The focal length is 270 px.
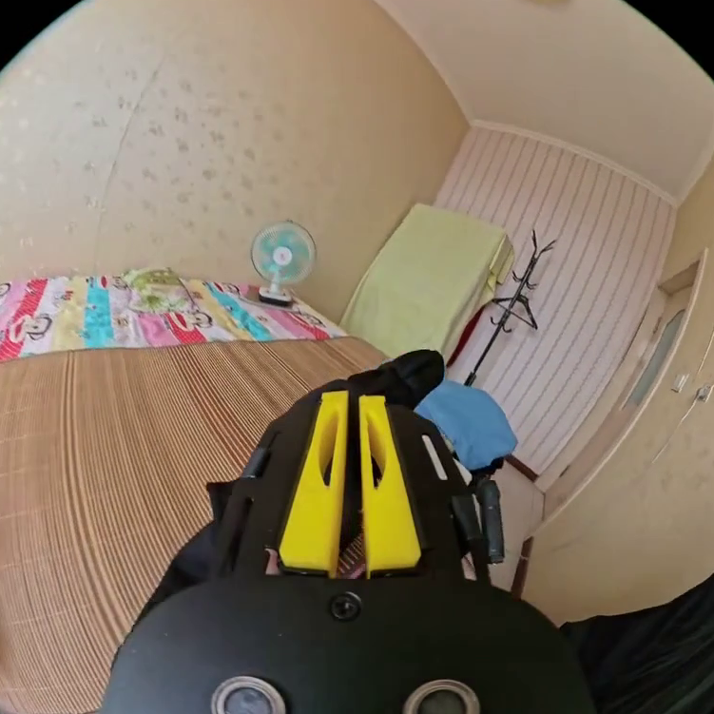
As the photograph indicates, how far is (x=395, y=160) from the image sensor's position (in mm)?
1716

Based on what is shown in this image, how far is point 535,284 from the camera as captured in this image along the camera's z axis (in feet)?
5.952

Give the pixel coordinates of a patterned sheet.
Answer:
(40,313)

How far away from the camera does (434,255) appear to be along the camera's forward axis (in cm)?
192.5

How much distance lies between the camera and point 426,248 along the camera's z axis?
77.09 inches

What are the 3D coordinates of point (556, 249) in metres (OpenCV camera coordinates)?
(1.520, -0.890, 1.676)

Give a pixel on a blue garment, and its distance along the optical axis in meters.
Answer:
[468, 422], 0.700 meters

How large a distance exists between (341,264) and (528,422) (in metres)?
1.991

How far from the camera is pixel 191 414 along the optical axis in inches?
20.95

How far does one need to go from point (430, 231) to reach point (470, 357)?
3.483ft

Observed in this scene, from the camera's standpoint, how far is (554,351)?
70.77 inches

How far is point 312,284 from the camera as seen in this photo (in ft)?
6.097

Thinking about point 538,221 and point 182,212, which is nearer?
point 182,212

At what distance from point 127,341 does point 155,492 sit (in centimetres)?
53.8

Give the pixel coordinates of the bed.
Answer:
(87,465)

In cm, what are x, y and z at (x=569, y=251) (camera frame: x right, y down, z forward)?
(161.0, -87.6, 161.7)

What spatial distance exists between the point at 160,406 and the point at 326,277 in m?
1.571

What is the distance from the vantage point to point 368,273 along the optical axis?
85.74 inches

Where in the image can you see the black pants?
(406, 375)

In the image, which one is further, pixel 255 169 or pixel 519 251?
pixel 519 251

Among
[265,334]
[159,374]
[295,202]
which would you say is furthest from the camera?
[295,202]
